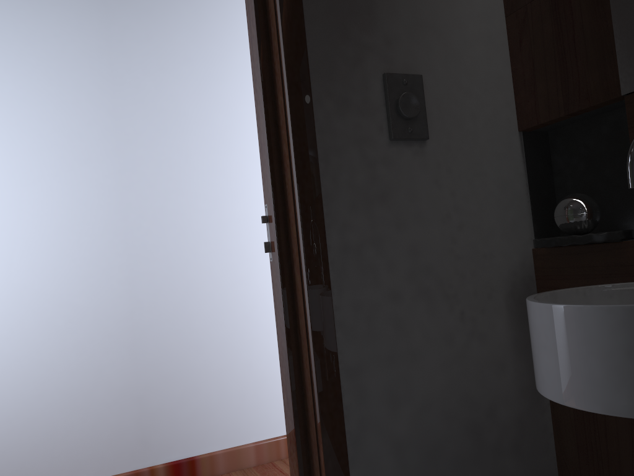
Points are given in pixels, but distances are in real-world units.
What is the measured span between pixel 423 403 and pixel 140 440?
1.71 metres

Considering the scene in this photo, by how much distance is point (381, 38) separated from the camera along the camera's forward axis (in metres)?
1.34

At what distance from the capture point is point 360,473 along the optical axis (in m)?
1.22

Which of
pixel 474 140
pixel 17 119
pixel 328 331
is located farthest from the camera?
pixel 17 119

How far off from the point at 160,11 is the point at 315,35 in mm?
1772

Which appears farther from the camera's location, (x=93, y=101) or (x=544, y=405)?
(x=93, y=101)

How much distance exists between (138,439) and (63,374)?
0.45 meters

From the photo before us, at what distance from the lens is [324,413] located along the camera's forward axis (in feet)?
3.93

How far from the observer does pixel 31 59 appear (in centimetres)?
247

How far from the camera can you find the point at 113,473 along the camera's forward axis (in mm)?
2466

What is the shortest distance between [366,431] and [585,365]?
21.4 inches

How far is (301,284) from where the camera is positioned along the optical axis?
4.02ft

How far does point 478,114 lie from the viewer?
1441 millimetres

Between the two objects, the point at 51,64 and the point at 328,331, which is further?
the point at 51,64

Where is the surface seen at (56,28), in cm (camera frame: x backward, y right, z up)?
(-252, -119, 96)

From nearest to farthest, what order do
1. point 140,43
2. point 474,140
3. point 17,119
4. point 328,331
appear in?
point 328,331
point 474,140
point 17,119
point 140,43

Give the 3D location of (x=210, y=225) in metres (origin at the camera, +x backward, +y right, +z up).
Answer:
(-2.73, -0.53, 0.06)

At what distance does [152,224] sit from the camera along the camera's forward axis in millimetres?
2622

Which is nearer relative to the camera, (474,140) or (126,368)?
(474,140)

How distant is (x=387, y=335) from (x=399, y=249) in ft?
0.67

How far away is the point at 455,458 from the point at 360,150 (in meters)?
0.77

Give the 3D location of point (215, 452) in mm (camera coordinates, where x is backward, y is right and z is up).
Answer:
(-2645, -491, -1031)

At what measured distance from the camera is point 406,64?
1.36 meters
